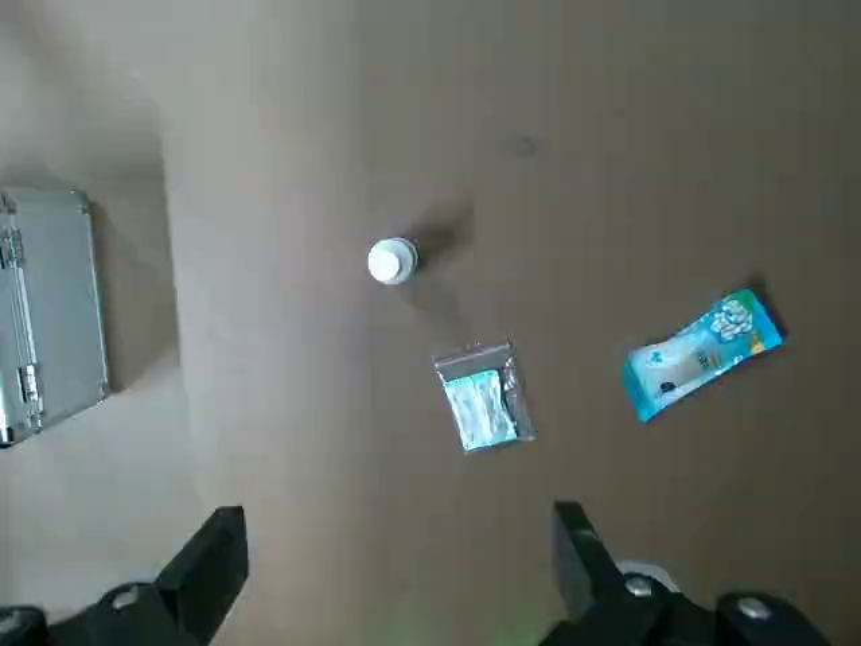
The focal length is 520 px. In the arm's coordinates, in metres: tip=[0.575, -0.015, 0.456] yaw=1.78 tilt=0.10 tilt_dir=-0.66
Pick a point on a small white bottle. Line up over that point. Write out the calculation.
Small white bottle: at (393, 259)
Spot straight below the gripper: (454, 304)
Offset right in the picture ≈ -0.056 m
Offset up in the picture ≈ 0.056 m
Picture right, in the arm's axes = (cos(yaw), sin(yaw)) = (cos(1.78), sin(1.78)) = (-0.208, 0.978)
Picture up, in the arm's axes = (-sin(yaw), cos(yaw)) = (-0.978, -0.208)
Move = offset right * picture right + offset up * picture up = -0.056 * (-0.208, 0.978) + 0.056 * (-0.978, -0.208) = (-0.043, -0.066) m
Goal = tip + move = (0.575, -0.015) + (-0.043, -0.066) = (0.532, -0.081) m
Length of the move = sqrt((-0.043)^2 + (-0.066)^2) = 0.079 m
Lined up to begin with (within 0.02 m)? 0.079 >= 0.02, so no
